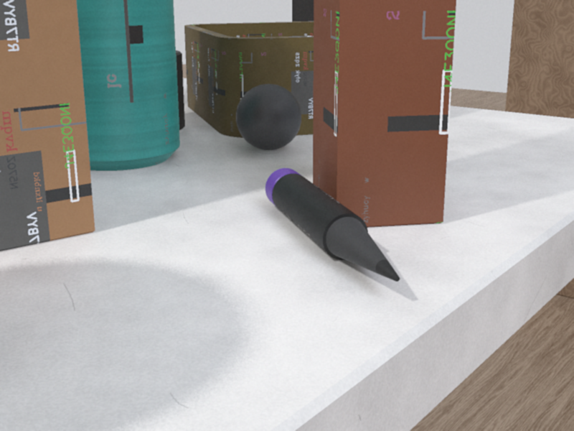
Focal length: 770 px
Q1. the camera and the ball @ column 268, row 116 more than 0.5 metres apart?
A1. No.

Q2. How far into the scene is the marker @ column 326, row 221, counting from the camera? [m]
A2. 0.238 metres.

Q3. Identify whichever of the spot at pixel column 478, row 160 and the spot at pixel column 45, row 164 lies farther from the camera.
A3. The spot at pixel column 478, row 160.

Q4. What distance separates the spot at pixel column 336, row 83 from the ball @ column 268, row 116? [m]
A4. 0.119 metres.

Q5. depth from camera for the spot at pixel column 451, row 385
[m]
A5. 0.219 metres.

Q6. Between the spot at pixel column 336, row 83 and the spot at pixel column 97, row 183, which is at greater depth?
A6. The spot at pixel column 97, row 183.

